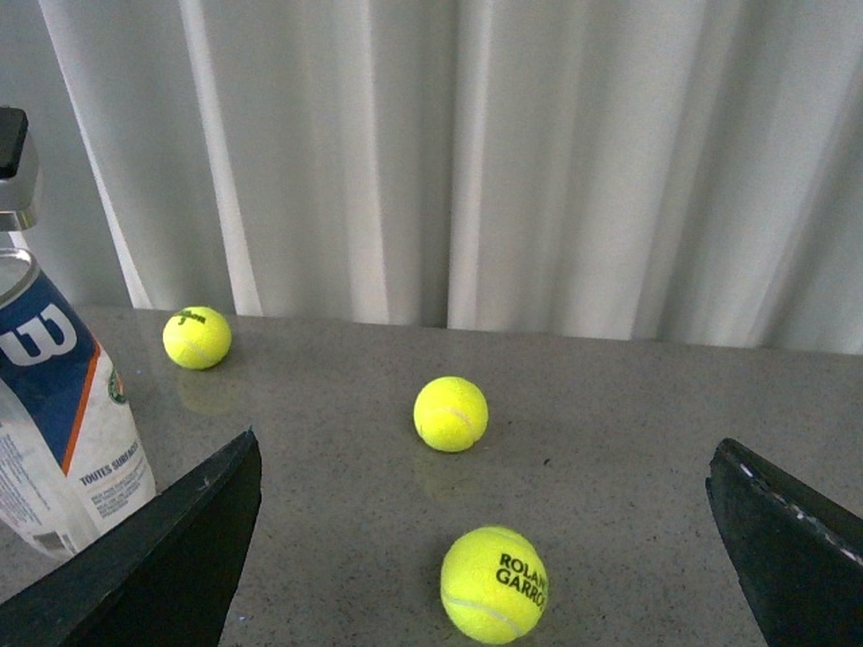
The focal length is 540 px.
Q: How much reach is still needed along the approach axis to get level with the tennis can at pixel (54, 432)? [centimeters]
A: 12.8 centimeters.
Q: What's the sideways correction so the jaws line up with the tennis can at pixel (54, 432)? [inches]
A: Left: 7.7 inches.
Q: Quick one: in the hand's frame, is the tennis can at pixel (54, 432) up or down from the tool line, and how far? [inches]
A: Down: 4.2 inches.
